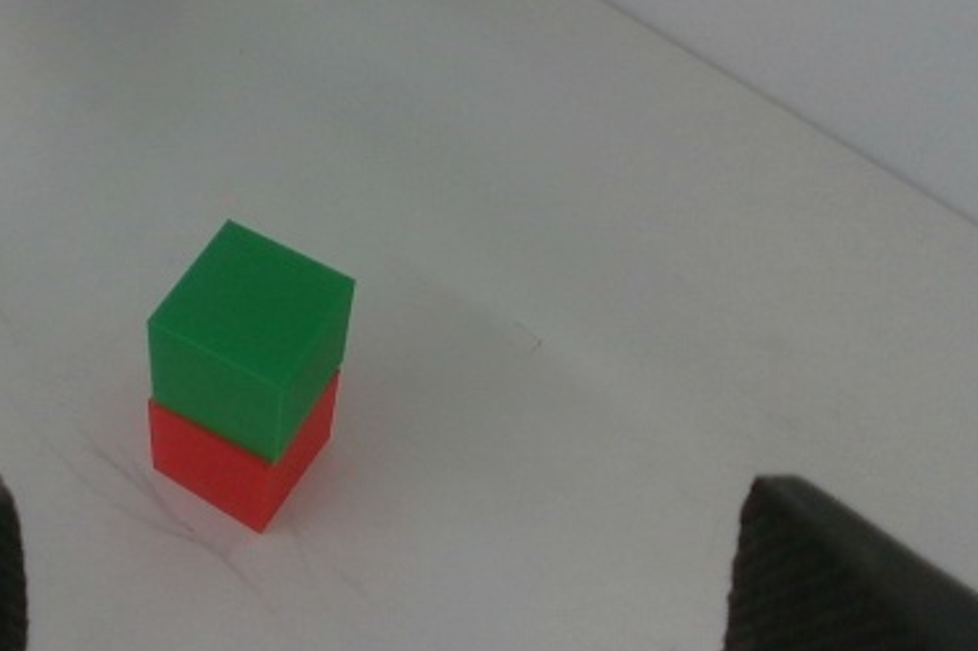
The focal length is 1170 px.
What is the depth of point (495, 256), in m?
0.533
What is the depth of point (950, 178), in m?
0.576
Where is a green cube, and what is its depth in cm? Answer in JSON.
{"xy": [251, 318], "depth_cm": 38.2}
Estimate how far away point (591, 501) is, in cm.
46.6
